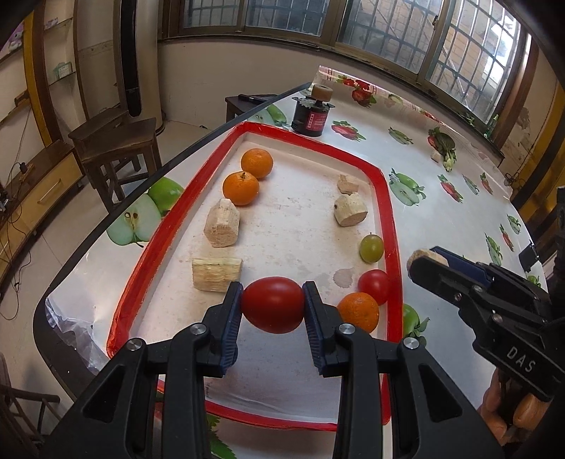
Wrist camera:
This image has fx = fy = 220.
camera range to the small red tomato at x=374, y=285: 16.4 centimeters
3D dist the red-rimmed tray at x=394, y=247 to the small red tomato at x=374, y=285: 5.5 centimeters
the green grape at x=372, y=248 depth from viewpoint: 19.5 centimeters
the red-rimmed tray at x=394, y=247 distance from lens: 19.2 centimeters
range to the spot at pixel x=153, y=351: 6.7 centimeters
